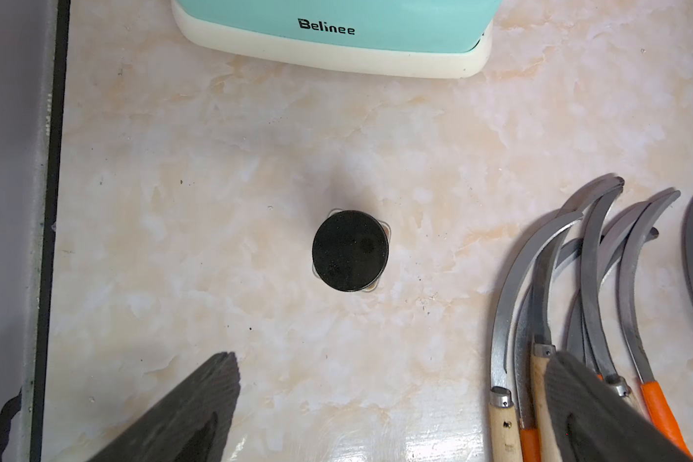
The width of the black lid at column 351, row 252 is 4 centimetres.
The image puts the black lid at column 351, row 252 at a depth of 18 centimetres.
